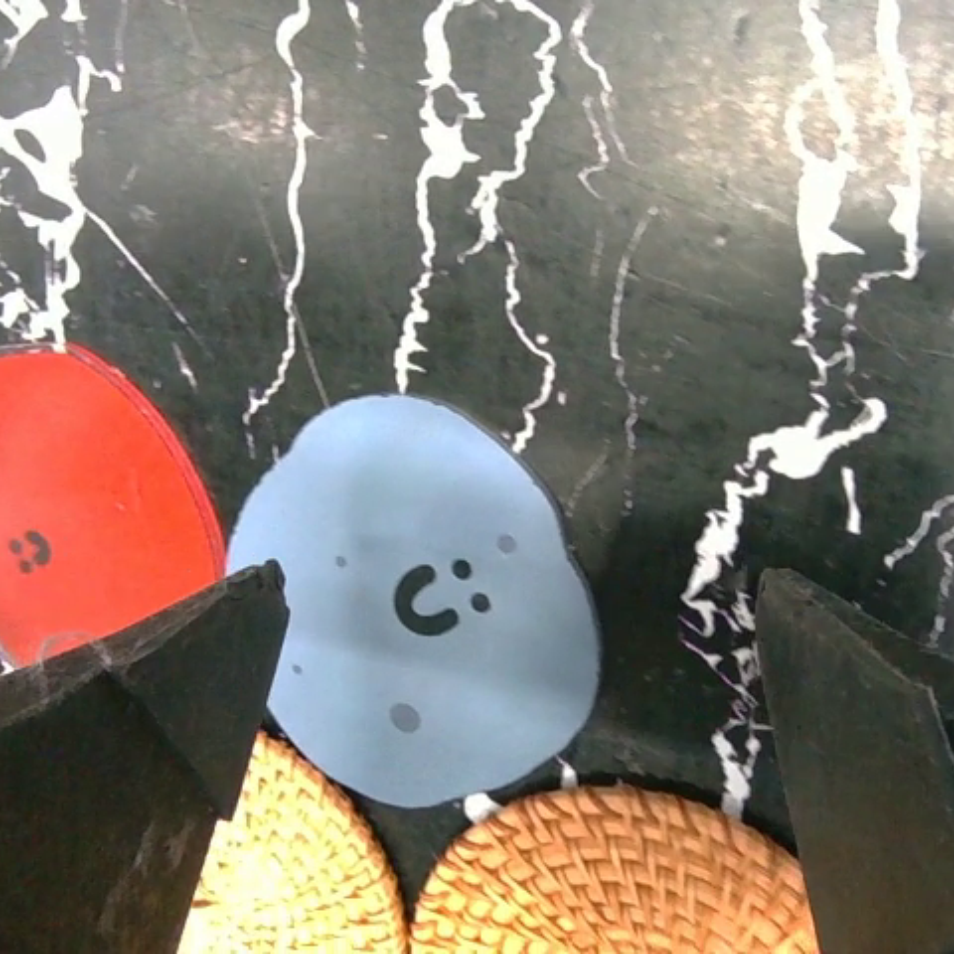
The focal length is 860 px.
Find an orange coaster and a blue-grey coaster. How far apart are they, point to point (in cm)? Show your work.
Orange coaster: at (601, 869), depth ≈ 17.3 cm
Blue-grey coaster: at (436, 674), depth ≈ 17.7 cm
Gap across the image ≈ 5.1 cm
Depth gap = 17.7 − 17.3 = 0.4 cm
Distance = √(gap across the image² + depth gap²) = √(5.1² + 0.4²) = 5.1 cm
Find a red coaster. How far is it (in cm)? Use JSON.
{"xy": [84, 535], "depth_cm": 19.8}
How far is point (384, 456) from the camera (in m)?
0.169
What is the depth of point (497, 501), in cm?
16.3
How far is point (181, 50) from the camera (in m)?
0.162
